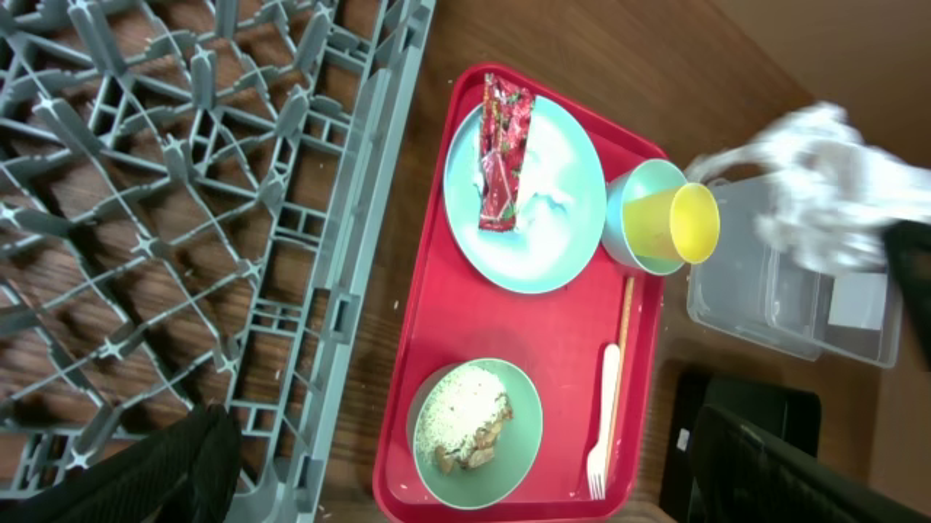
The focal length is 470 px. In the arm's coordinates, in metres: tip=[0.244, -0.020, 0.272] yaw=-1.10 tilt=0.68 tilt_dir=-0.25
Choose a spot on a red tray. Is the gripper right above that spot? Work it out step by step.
Red tray: pixel (435, 334)
Going straight down, the gripper lands at: (281, 320)
Offset right in the picture: about 0.127 m
Offset up in the picture: about -0.017 m
Picture right, in the arm's axes = (cos(yaw), sin(yaw)) = (cos(-1.10), sin(-1.10)) = (0.454, -0.891)
Picture up, in the arm's axes = (-sin(yaw), cos(yaw)) = (0.891, 0.454)
Move = offset right * picture right + offset up * picture up = 0.127 * (0.454, -0.891) + (-0.017) * (0.891, 0.454) = (0.043, -0.121) m
Target = tip + move = (0.244, -0.020) + (0.043, -0.121) = (0.287, -0.141) m
Length of the move = sqrt(0.043^2 + (-0.121)^2) = 0.128 m
Lined up (within 0.02 m)? 0.128 >= 0.02, so no
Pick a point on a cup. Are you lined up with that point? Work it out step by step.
Cup: pixel (684, 223)
Going straight down, the gripper lands at: (281, 320)
Offset right in the picture: about 0.340 m
Offset up in the picture: about 0.085 m
Picture right, in the arm's axes = (cos(yaw), sin(yaw)) = (cos(-1.10), sin(-1.10)) = (0.454, -0.891)
Picture up, in the arm's axes = (-sin(yaw), cos(yaw)) = (0.891, 0.454)
Move = offset right * picture right + offset up * picture up = 0.340 * (0.454, -0.891) + 0.085 * (0.891, 0.454) = (0.230, -0.264) m
Target = tip + move = (0.244, -0.020) + (0.230, -0.264) = (0.474, -0.284) m
Length of the move = sqrt(0.230^2 + (-0.264)^2) = 0.350 m
Lined up (within 0.02 m)? 0.350 >= 0.02, so no
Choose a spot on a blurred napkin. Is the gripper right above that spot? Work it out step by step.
Blurred napkin: pixel (815, 183)
Going straight down, the gripper lands at: (281, 320)
Offset right in the picture: about 0.256 m
Offset up in the picture: about 0.086 m
Picture right, in the arm's axes = (cos(yaw), sin(yaw)) = (cos(-1.10), sin(-1.10)) = (0.454, -0.891)
Picture up, in the arm's axes = (-sin(yaw), cos(yaw)) = (0.891, 0.454)
Move = offset right * picture right + offset up * picture up = 0.256 * (0.454, -0.891) + 0.086 * (0.891, 0.454) = (0.193, -0.189) m
Target = tip + move = (0.244, -0.020) + (0.193, -0.189) = (0.437, -0.209) m
Length of the move = sqrt(0.193^2 + (-0.189)^2) = 0.270 m
Lined up (within 0.02 m)? 0.270 >= 0.02, so no
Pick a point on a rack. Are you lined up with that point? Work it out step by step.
Rack: pixel (173, 218)
Going straight down, the gripper lands at: (281, 320)
Offset right in the picture: about -0.071 m
Offset up in the picture: about 0.071 m
Picture right, in the arm's axes = (cos(yaw), sin(yaw)) = (cos(-1.10), sin(-1.10)) = (0.454, -0.891)
Picture up, in the arm's axes = (-sin(yaw), cos(yaw)) = (0.891, 0.454)
Move = offset right * picture right + offset up * picture up = -0.071 * (0.454, -0.891) + 0.071 * (0.891, 0.454) = (0.031, 0.095) m
Target = tip + move = (0.244, -0.020) + (0.031, 0.095) = (0.275, 0.075) m
Length of the move = sqrt(0.031^2 + 0.095^2) = 0.100 m
Lined up (within 0.02 m)? 0.100 >= 0.02, so no
